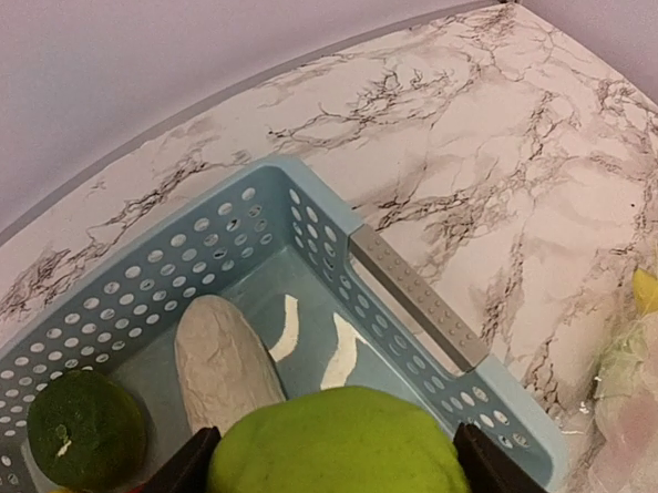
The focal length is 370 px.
Compared to the spot at pixel x=476, y=372, how much farther from the lens is the spot at pixel x=125, y=452?
a. 2.2 centimeters
b. 3.6 centimeters
Answer: a
What's the camera's distance to the spot at pixel x=564, y=212?
a. 26.9 centimeters
b. 58.7 centimeters
Answer: a
Is the spot at pixel x=294, y=253 nearer to the point the photo was taken from than the spot at pixel x=154, y=124?
a. Yes
b. No
Answer: a
